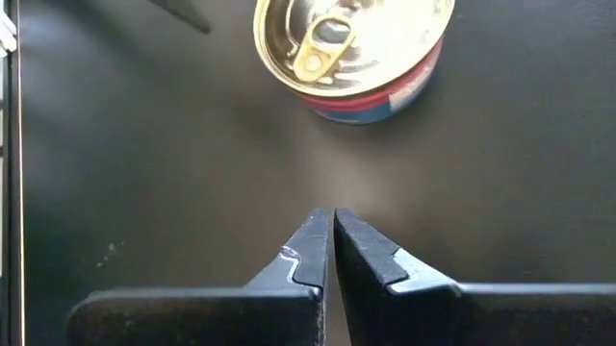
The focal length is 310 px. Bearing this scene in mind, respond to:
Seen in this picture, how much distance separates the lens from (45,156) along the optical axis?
9.54 inches

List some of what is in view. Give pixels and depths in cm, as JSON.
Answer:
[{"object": "can", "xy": [350, 53], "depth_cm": 12.9}]

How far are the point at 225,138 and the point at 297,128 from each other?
4.7cm

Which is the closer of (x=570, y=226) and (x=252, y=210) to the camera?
(x=570, y=226)

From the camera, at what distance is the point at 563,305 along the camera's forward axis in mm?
35

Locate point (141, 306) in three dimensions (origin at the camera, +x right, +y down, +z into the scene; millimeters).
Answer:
(-18, 14, 33)

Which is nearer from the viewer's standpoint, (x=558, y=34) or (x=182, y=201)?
(x=558, y=34)

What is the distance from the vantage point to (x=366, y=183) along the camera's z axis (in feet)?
0.514

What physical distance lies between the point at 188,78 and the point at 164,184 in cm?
7.3

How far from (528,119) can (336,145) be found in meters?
0.089

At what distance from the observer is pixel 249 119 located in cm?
18.7

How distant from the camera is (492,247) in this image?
0.133m

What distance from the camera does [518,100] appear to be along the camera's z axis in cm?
14.2

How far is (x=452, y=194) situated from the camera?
5.61 inches

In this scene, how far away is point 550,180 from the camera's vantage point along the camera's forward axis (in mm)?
131

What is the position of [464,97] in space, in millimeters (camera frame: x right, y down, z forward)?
(76, -37, 150)

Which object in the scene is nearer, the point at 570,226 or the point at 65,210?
the point at 570,226

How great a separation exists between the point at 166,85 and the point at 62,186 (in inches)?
4.37
